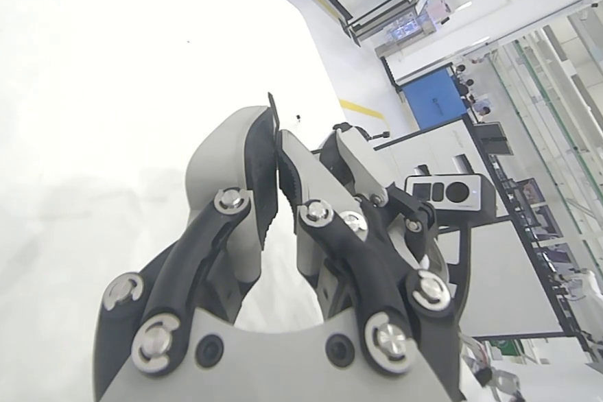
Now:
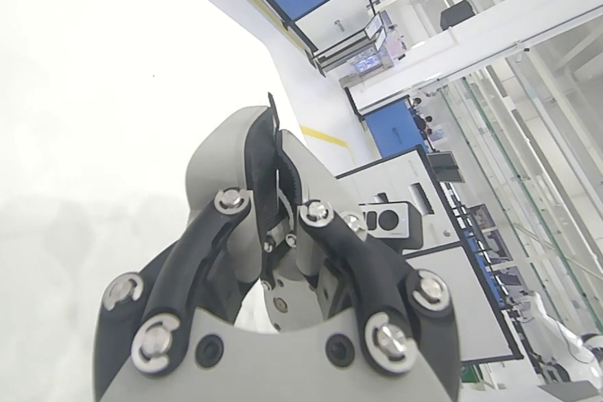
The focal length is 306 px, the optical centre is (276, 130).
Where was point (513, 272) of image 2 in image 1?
[563, 248]
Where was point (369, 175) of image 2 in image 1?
[408, 146]
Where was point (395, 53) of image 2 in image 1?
[438, 17]
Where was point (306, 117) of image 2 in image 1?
[341, 89]
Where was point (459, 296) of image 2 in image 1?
[505, 270]
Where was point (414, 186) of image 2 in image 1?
[459, 157]
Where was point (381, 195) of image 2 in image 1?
[422, 167]
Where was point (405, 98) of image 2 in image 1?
[448, 66]
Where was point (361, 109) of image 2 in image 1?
[398, 79]
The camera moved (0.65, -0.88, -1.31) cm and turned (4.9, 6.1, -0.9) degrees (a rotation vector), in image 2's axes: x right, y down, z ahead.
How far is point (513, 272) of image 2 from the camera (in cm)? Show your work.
In image 1: (563, 248)
Lens distortion: small
Without the rotation = (563, 248) rotated by (-4.9, -6.1, 0.9) degrees = (514, 271)
Parallax in x = 514 - 513 = 1 px, too small to triangulate
Depth by eye: about 446.7 cm
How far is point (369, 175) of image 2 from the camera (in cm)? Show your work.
In image 1: (408, 146)
Lens distortion: small
Without the rotation = (408, 146) rotated by (-4.9, -6.1, 0.9) degrees = (371, 173)
Parallax in x = 371 - 369 = 2 px, too small to triangulate
Depth by eye: about 112.2 cm
